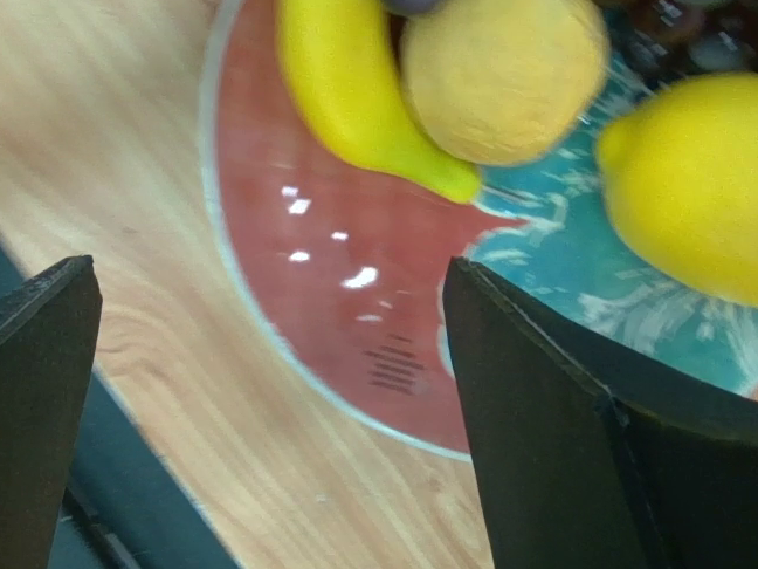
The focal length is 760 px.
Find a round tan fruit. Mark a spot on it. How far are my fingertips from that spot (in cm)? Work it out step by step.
Where the fingertips would meet: pixel (270, 280), depth ≈ 14.9 cm
Round tan fruit: pixel (501, 59), depth ≈ 20.5 cm
Forward = object depth - fingertip depth = 20.5 - 14.9 = 5.6 cm
Right of the fingertips ≈ 6.3 cm
Down from the fingertips ≈ -5.4 cm
Straight-line distance = √(forward² + right² + down²) = √(5.6² + 6.3² + (-5.4)²) = 10.0 cm
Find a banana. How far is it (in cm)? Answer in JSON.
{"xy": [336, 39], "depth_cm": 22.4}
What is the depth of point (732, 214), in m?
0.20
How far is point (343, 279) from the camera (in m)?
0.26
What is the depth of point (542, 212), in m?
0.26
